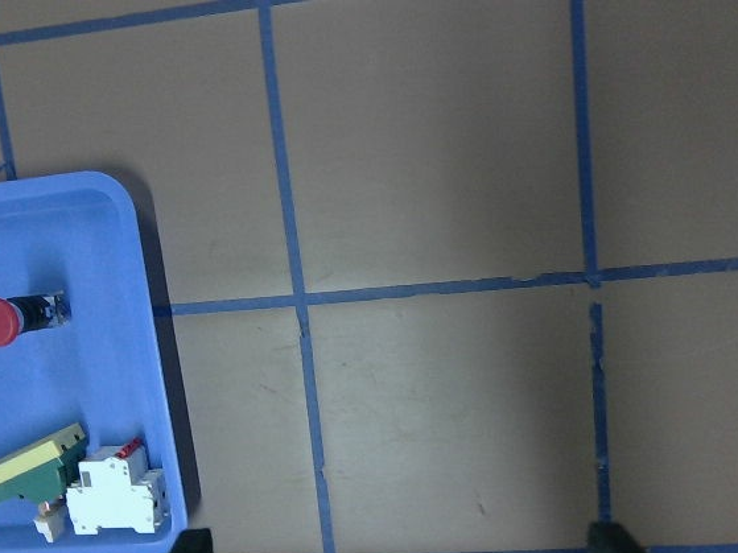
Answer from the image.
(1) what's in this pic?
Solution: A blue tray holding a few small electrical-looking parts sits at the left of a flat grey-brown surface marked into a grid with blue tape, with dark gripper tips just visible at the bottom edge.
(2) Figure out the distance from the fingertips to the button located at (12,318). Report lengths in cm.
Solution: 41.0
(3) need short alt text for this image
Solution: Blue tray of small parts on a surface gridded with blue tape.
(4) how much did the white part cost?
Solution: Can't tell from a photo.
